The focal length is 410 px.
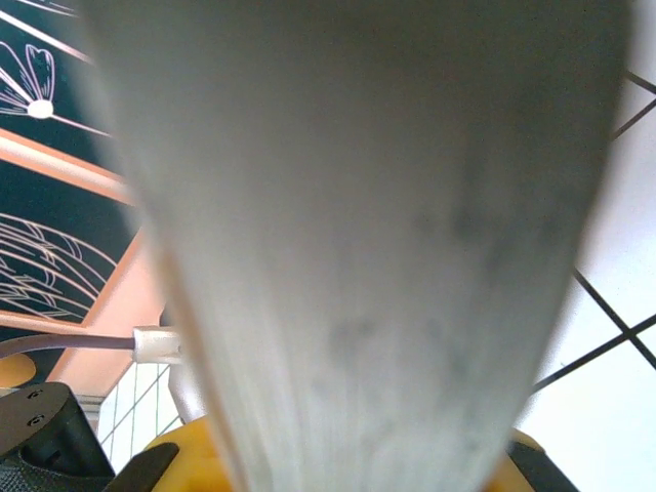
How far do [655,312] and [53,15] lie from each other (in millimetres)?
561

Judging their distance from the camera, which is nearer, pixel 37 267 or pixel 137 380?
pixel 37 267

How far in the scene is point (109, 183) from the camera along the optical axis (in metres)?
0.555

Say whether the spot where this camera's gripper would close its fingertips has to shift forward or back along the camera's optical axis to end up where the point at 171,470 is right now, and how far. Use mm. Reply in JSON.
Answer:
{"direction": "back", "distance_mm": 36}

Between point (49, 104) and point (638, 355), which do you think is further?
point (49, 104)

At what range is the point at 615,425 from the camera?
0.205 m

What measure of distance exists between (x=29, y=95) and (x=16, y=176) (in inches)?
4.70

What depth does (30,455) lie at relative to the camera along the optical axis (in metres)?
0.171

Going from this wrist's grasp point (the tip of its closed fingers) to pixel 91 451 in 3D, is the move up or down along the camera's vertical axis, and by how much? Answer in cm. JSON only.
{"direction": "down", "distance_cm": 6.4}

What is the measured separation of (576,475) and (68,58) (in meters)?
0.575

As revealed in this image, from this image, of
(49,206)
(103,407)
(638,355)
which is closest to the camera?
(638,355)

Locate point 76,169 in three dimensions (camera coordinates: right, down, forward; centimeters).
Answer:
(-33.2, -10.6, 52.9)

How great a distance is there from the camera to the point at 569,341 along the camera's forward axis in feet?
0.760

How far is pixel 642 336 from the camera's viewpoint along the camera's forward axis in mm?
208

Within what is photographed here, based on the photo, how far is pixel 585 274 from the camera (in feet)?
0.775

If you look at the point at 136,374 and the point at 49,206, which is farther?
the point at 136,374

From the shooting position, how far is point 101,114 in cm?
48.8

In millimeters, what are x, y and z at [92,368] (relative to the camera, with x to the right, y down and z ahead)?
(-488, 245, 833)

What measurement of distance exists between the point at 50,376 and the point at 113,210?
18.71 inches

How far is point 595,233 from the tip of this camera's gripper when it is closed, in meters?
0.219

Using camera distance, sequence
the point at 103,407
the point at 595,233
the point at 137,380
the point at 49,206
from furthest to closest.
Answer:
the point at 103,407
the point at 137,380
the point at 49,206
the point at 595,233

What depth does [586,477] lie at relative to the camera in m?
0.207

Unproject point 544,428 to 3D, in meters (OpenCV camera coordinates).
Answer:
(0.123, 0.101, 0.228)

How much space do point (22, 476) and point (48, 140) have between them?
0.455m

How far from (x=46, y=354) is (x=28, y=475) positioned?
748mm

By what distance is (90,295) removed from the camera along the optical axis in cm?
69.6

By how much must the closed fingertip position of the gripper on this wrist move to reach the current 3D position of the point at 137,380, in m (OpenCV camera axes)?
(-0.355, 0.208, 0.655)
